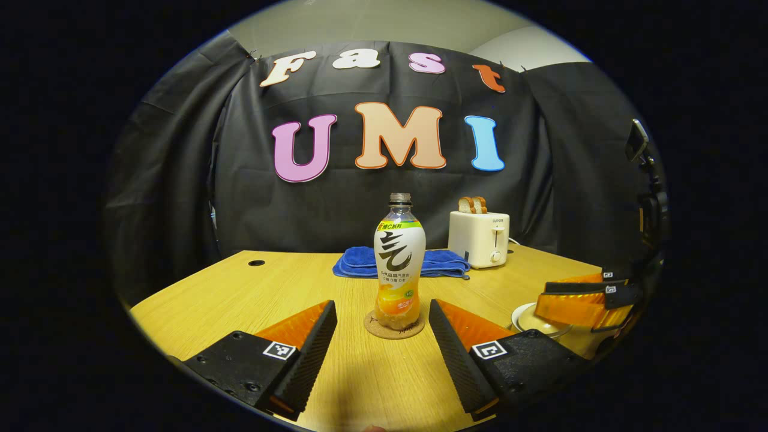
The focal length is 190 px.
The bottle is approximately 54 mm in width.
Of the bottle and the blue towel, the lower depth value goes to the bottle.
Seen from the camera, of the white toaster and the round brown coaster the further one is the white toaster.
